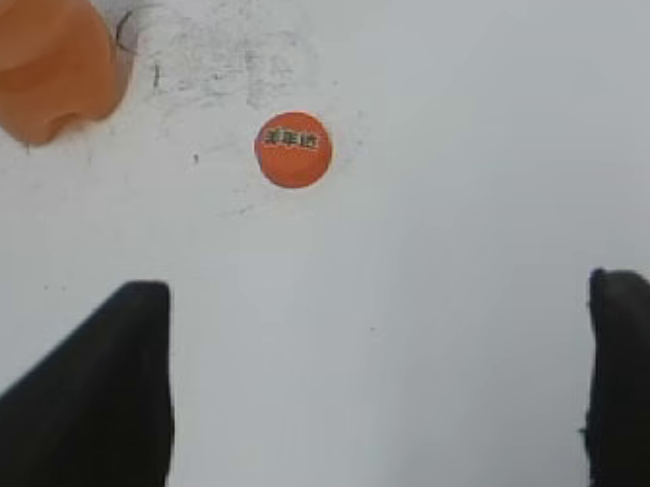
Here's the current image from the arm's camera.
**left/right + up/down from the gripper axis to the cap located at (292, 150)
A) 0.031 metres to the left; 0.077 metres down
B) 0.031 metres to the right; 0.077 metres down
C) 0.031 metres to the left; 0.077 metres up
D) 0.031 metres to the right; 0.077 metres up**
A) 0.031 metres to the left; 0.077 metres down

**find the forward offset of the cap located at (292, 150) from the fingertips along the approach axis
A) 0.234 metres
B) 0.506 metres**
A) 0.234 metres

